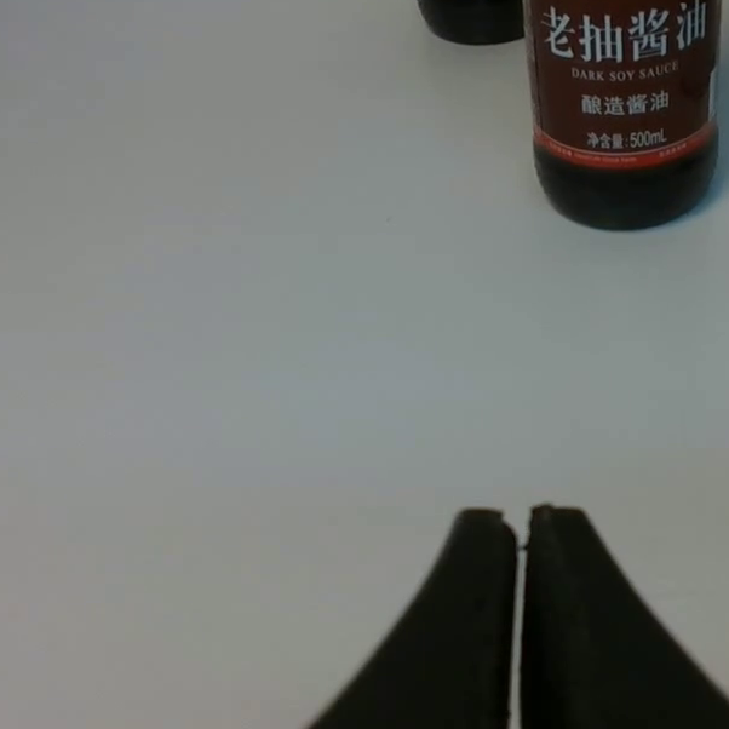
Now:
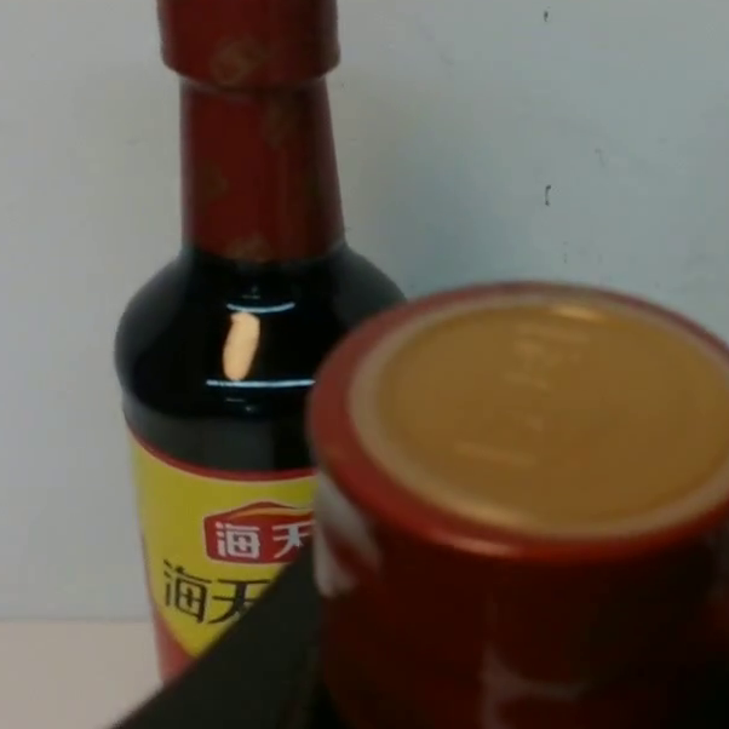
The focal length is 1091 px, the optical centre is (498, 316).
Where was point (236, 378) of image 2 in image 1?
out of view
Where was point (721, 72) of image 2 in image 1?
out of view
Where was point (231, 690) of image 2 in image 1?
on the gripper
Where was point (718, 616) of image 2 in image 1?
on the gripper
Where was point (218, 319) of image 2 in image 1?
out of view
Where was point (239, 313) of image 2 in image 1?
out of view
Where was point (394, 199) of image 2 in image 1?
out of view
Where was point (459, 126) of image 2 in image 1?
out of view
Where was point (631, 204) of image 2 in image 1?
out of view
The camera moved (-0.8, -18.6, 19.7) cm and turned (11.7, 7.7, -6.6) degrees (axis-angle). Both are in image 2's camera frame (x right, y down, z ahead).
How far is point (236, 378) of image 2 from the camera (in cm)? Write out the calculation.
Same point in image 1: out of view, so can't triangulate
Depth: about 21.2 cm
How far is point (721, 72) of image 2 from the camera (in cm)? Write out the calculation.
Same point in image 1: out of view, so can't triangulate
Depth: about 28.5 cm
